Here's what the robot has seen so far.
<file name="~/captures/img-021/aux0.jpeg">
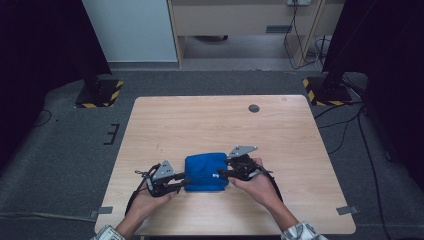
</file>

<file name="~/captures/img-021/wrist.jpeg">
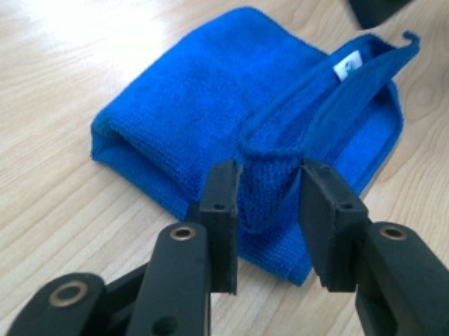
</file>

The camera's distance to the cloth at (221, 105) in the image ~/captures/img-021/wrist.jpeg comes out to 155 mm.
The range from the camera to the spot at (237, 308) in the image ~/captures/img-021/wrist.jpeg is 127 mm.
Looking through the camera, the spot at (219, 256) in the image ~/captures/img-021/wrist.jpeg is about 75 mm away.
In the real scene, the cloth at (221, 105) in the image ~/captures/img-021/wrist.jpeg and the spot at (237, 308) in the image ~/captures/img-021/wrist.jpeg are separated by 95 mm, point to point.
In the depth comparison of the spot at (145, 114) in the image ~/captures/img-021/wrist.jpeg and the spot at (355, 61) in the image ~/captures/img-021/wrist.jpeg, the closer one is the spot at (145, 114) in the image ~/captures/img-021/wrist.jpeg.
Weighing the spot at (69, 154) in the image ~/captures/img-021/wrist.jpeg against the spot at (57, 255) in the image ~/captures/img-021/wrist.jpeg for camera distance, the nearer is the spot at (57, 255) in the image ~/captures/img-021/wrist.jpeg.
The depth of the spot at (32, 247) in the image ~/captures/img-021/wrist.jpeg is 142 mm.
